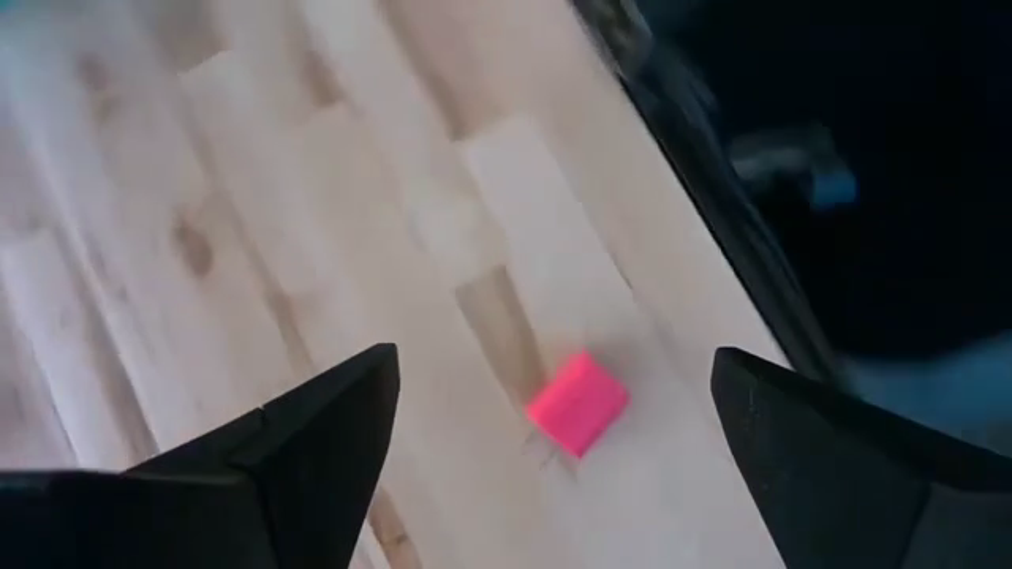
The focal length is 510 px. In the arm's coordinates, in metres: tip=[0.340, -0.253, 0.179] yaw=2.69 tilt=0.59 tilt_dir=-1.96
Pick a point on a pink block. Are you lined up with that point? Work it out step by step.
Pink block: pixel (577, 402)
Going straight down, the gripper lands at: (544, 399)
Gap right in the picture: about 0.015 m
Gap up in the picture: about -0.002 m
Picture right, in the arm's axes = (cos(yaw), sin(yaw)) = (cos(2.69), sin(2.69)) = (-0.900, 0.436)
Picture up, in the arm's axes = (-sin(yaw), cos(yaw)) = (-0.436, -0.900)
Move = gap right * picture right + gap up * picture up = 0.015 * (-0.900, 0.436) + (-0.002) * (-0.436, -0.900) = (-0.013, 0.008) m
New position = tip + move = (0.340, -0.253) + (-0.013, 0.008) = (0.327, -0.245) m
Distance to move = sqrt((-0.013)^2 + 0.008^2) = 0.015 m
Lined up (within 0.02 m)? 0.015 < 0.02, so yes
